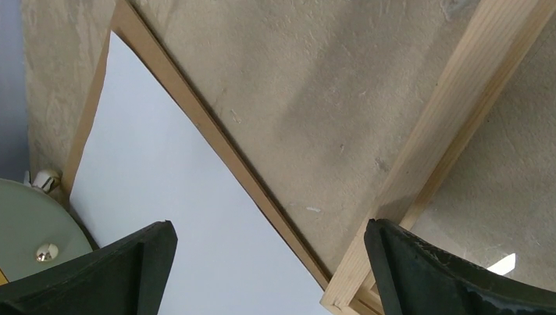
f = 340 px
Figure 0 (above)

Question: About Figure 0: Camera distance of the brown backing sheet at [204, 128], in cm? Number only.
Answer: 22.2

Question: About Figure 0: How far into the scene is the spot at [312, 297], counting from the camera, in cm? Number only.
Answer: 22.0

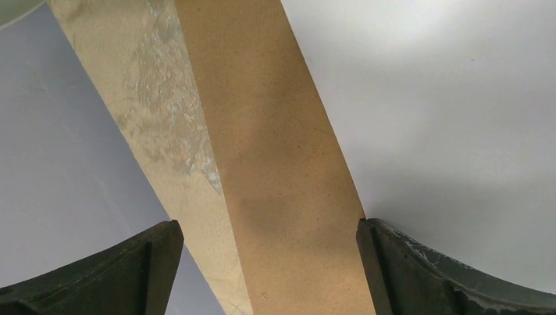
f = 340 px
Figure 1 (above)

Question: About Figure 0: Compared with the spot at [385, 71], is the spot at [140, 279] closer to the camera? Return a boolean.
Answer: True

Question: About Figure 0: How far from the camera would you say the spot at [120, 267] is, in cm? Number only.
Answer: 10.2

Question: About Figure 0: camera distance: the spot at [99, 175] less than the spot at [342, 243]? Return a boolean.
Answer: False

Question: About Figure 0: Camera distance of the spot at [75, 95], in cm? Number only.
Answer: 32.1

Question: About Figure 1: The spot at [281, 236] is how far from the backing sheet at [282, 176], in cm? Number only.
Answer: 3.6

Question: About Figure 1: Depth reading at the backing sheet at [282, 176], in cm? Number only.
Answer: 16.4

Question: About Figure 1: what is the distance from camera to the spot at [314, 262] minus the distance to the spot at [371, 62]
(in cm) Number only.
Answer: 4.8

